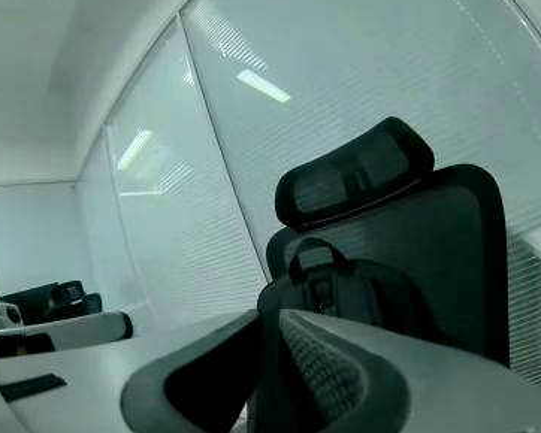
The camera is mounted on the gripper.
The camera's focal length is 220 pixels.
I need to know if pixel (79, 312) is closer than 70 cm to the camera. (yes/no) No
What's the camera's distance to pixel (67, 257)? Around 207 cm
What's the depth of pixel (115, 269) in this frame? Around 179 cm
For this image, is the camera closer to pixel (163, 294) or not, when compared with pixel (322, 238)? (yes/no) No
Estimate the camera's range to pixel (169, 239). Around 124 cm
Give me the depth of pixel (296, 191). Around 55 cm
Measure the straight-line distance from pixel (163, 294) to pixel (67, 257). Around 178 cm
distance from pixel (79, 312) to pixel (169, 239)? Around 115 cm
